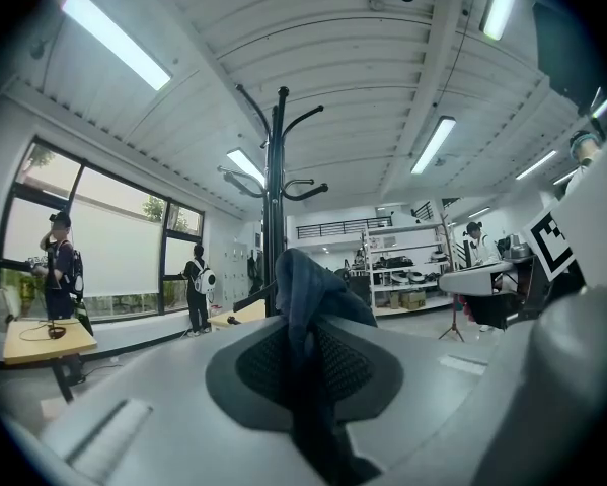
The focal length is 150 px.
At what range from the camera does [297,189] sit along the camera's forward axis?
10.277 feet

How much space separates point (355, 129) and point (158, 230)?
11.951 feet

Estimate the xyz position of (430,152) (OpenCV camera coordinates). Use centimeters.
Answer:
(171.9, -121.2, 155.9)

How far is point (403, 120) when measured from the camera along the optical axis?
4.787ft

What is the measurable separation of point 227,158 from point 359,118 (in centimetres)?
198.7

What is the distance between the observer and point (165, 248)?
2.29 metres

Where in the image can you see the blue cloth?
[306, 289]

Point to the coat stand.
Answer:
(276, 188)

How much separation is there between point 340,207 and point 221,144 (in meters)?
2.97

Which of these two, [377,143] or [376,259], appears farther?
[376,259]

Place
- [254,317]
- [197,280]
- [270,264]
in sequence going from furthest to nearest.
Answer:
[197,280] > [254,317] > [270,264]

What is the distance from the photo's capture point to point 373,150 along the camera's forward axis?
2104 millimetres

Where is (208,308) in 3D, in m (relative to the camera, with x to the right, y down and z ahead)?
(-1.924, 1.348, 2.667)

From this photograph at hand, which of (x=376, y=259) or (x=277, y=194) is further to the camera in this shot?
(x=376, y=259)

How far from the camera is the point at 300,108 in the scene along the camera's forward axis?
138.6cm

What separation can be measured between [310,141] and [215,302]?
344.3 cm

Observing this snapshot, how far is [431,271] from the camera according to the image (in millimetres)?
3006

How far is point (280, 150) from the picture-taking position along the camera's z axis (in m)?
0.39

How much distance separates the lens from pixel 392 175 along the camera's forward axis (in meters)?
2.47
